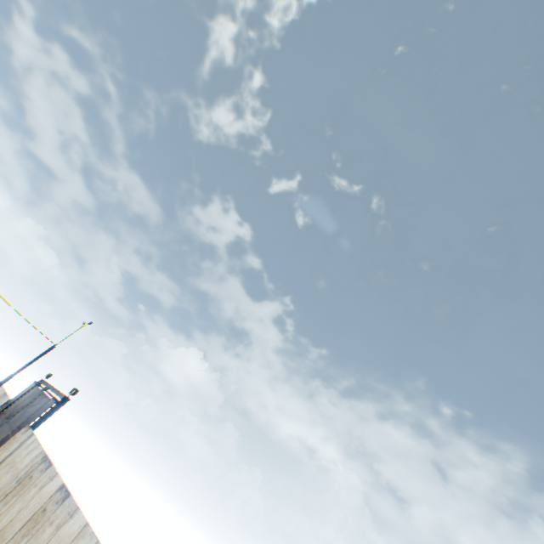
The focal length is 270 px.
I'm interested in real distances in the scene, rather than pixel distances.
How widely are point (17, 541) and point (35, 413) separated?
13.3 meters

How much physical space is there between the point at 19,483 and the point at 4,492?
741 mm

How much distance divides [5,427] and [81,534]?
748 inches

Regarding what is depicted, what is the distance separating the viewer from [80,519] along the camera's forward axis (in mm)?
9836

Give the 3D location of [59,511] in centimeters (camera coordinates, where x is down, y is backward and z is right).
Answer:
(940, -1069, -837)

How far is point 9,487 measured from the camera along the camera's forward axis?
1370cm

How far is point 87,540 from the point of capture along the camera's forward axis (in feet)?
29.5

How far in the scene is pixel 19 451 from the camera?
16.4 meters

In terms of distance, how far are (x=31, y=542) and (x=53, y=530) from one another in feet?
3.08

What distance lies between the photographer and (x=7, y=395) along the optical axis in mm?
28141

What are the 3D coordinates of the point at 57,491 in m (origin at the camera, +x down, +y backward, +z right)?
(9.47, -11.72, -9.25)

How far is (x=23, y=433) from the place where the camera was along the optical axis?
60.6ft

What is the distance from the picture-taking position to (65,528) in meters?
9.83

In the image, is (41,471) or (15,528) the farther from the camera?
(41,471)

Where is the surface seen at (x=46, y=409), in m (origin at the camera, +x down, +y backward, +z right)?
(10.28, -20.36, -16.89)

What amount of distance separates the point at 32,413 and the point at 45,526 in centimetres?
1481

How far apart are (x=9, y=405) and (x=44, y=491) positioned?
20.8 meters

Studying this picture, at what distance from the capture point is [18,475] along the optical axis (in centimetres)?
1426

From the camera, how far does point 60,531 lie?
385 inches
